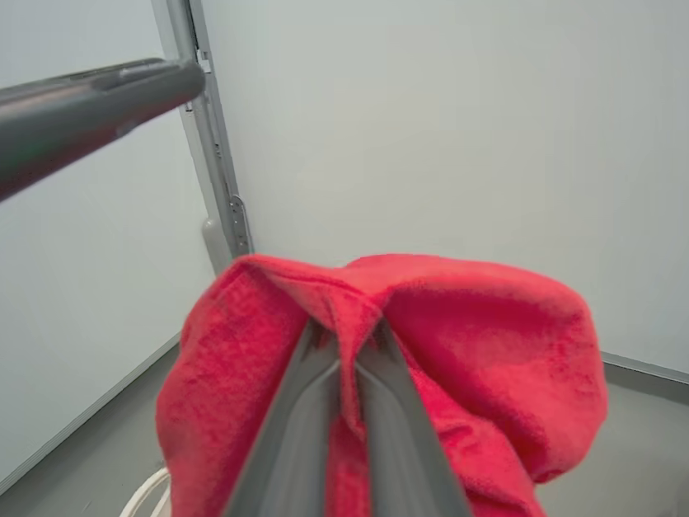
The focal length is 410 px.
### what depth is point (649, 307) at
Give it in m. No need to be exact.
0.57 meters from the camera.

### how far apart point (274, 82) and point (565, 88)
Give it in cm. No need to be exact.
Straight line: 42 centimeters.

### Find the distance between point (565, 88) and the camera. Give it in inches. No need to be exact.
Around 19 inches.

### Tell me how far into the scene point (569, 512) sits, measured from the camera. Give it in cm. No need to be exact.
Roughly 51 centimeters.

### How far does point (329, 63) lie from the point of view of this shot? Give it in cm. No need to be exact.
Depth: 60 centimeters.

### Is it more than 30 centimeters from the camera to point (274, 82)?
Yep.

